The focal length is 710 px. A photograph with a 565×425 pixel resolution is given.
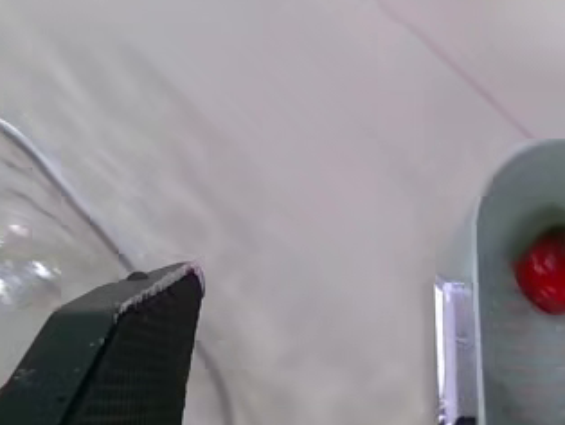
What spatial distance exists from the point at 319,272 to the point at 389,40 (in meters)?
0.111

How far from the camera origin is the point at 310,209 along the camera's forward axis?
272 millimetres

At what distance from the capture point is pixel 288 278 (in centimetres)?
25.9

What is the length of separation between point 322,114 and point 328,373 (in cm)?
10.6

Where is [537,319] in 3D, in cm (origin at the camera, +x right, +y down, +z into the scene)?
(9.4, 4.0, 25.4)

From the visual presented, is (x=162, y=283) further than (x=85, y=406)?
Yes

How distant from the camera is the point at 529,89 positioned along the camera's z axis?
0.298 meters

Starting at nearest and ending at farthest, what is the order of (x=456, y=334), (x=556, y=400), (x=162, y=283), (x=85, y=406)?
1. (x=85, y=406)
2. (x=162, y=283)
3. (x=456, y=334)
4. (x=556, y=400)

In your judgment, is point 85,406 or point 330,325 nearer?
point 85,406

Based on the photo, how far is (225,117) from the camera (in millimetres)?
288

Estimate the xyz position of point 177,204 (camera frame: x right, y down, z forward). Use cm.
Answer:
(-3.8, -0.3, 26.9)

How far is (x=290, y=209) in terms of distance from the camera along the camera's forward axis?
0.892 feet

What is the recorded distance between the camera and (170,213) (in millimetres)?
267

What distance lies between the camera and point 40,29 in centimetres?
30.0

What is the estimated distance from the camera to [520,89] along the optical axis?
29.8cm

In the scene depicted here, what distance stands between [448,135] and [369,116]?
1.32 inches
